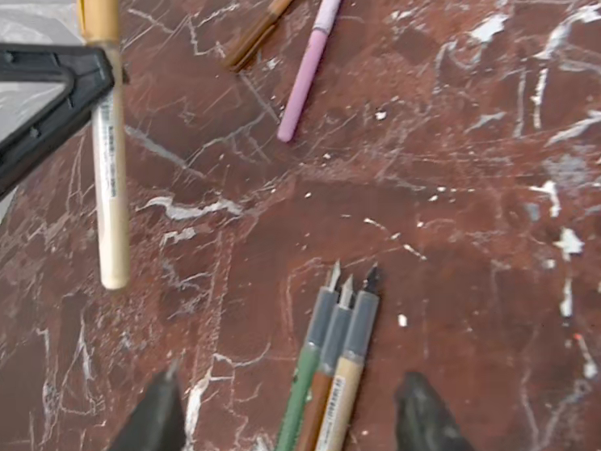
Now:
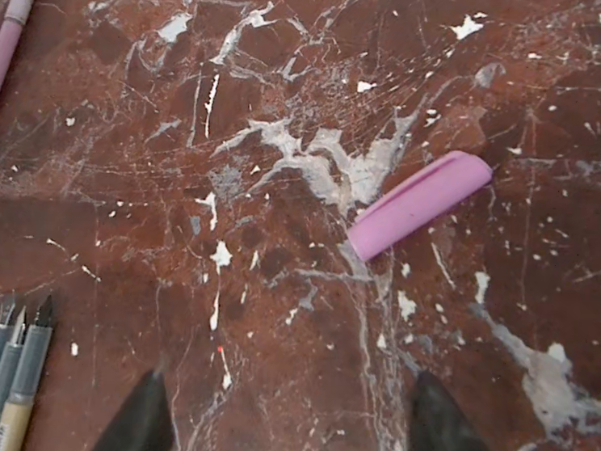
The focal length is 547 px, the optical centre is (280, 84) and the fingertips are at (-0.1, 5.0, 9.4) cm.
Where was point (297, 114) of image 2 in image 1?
out of view
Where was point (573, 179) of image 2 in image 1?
out of view
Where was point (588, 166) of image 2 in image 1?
out of view
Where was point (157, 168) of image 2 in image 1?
[482, 157]
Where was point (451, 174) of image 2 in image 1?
out of view
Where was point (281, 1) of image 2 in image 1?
out of view
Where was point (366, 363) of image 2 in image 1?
out of view
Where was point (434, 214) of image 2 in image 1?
out of view
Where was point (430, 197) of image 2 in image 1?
out of view
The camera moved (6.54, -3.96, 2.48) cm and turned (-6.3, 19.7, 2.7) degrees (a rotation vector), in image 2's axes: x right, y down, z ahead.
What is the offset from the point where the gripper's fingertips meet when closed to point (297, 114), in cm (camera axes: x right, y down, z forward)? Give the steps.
In image 1: out of view, so can't triangulate
Estimated depth ≈ 25.5 cm
Right of the camera = (x - centre x) · depth / focal length = (297 - 280) · 25.5 / 547 = 0.8 cm
Down from the camera = (y - centre y) · depth / focal length = (114 - 84) · 25.5 / 547 = 1.4 cm
From the fingertips = (right, down, depth) - fingertips = (0.8, 1.4, 25.5) - (-0.1, 5.0, 9.4) = (0.9, -3.6, 16.1) cm
Would closing now pinch that exact spot? no
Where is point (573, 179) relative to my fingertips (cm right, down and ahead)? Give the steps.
In image 1: out of view, so can't triangulate
Estimated depth ≈ 19.8 cm
Right of the camera ≈ 10.7 cm
Down from the camera ≈ 3.2 cm
From the fingertips = (right, down, depth) - fingertips = (10.7, 3.2, 19.8) - (-0.1, 5.0, 9.4) = (10.8, -1.8, 10.4) cm
Would closing now pinch that exact spot? no
